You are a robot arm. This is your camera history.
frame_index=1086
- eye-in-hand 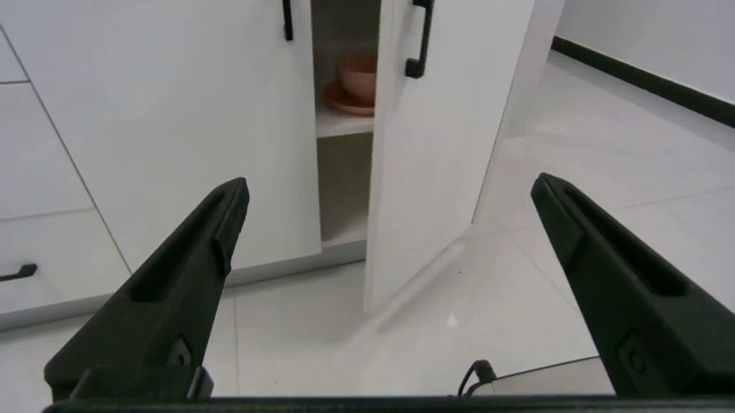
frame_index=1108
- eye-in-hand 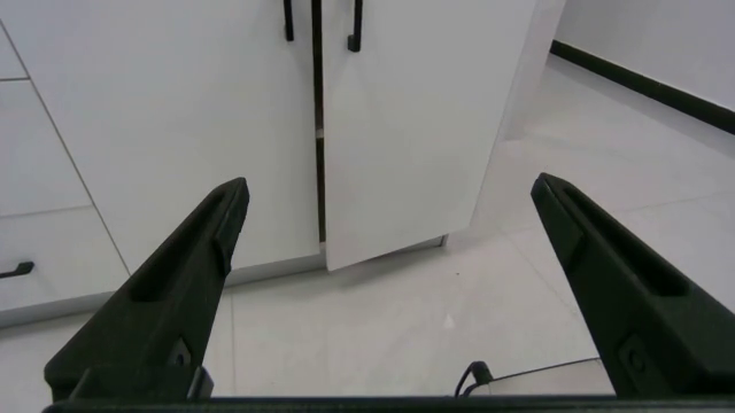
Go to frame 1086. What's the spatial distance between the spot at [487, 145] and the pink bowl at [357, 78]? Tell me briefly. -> Just about 29.8 centimeters.
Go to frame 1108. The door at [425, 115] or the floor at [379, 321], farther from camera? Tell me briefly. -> The floor, by depth.
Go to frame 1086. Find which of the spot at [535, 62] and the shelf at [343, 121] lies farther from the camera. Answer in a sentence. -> The spot at [535, 62] sits farther back.
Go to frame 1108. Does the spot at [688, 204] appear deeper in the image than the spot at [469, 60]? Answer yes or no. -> Yes.
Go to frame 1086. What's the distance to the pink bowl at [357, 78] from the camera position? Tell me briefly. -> Approximately 70.8 centimeters.
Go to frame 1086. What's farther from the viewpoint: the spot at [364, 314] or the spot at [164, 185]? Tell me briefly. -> The spot at [364, 314], by depth.
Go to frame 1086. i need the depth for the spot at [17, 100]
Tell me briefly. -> 49.6 centimeters or so.
